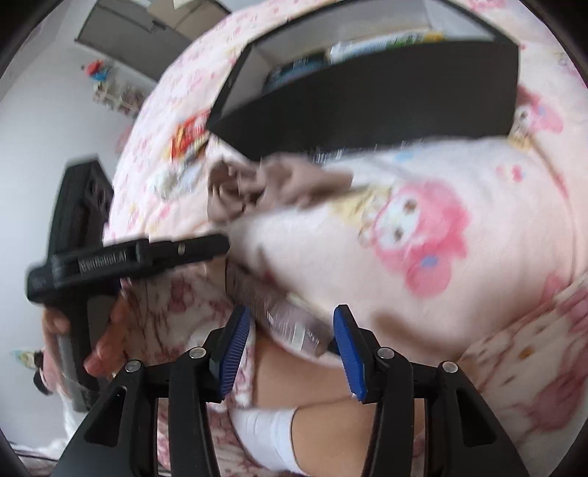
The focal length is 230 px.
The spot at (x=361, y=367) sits 7.4 centimetres from the camera.
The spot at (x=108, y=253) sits 11.1 centimetres from the camera.
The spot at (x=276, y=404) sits 16.8 centimetres from the camera.
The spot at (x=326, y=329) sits 15.8 centimetres from the camera.
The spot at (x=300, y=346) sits 16.4 centimetres from the camera.
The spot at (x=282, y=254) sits 18.1 centimetres from the camera.
